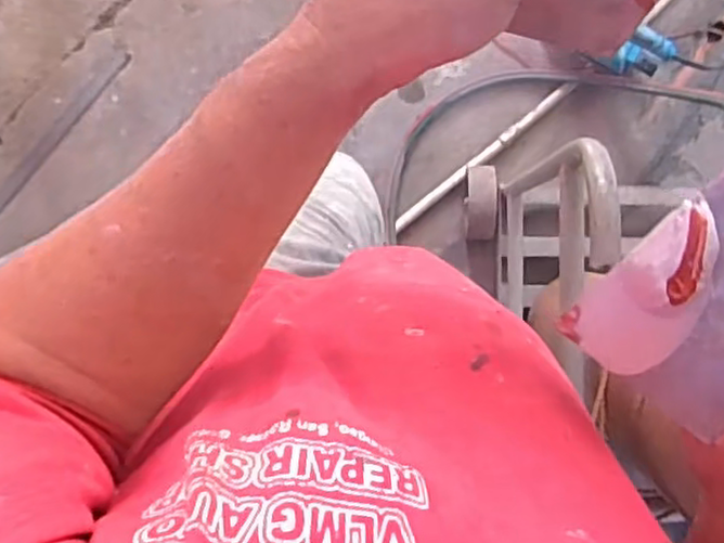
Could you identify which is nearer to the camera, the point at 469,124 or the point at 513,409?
the point at 513,409

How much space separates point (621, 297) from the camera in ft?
1.17

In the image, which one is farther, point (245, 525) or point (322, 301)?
point (322, 301)

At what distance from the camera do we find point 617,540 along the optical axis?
1.016 feet

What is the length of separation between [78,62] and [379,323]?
1349 mm

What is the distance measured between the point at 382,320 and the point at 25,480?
19.7 centimetres

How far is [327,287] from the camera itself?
1.554 ft

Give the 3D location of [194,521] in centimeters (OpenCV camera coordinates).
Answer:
(-4.5, 7.1, 22.0)

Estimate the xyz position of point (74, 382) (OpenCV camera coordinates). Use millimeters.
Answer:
(-115, 46, 330)

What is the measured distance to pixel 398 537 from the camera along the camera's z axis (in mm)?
236

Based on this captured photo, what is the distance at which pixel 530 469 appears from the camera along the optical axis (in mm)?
327

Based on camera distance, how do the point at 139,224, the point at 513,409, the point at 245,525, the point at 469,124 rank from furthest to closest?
the point at 469,124, the point at 513,409, the point at 139,224, the point at 245,525

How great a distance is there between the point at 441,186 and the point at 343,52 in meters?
1.22

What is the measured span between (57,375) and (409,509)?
0.16 metres

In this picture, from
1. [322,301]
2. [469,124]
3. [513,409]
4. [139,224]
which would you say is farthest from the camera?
[469,124]

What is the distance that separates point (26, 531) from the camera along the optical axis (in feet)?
0.79

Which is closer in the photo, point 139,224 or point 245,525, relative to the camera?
point 245,525

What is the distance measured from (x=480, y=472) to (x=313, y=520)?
10.1 centimetres

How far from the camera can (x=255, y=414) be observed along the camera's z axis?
1.008 ft

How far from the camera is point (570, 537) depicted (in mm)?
296

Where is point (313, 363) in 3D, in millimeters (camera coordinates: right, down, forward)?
(-20, 44, 356)

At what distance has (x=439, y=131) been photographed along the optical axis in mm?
1515

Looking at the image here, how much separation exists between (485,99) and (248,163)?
1.31 metres
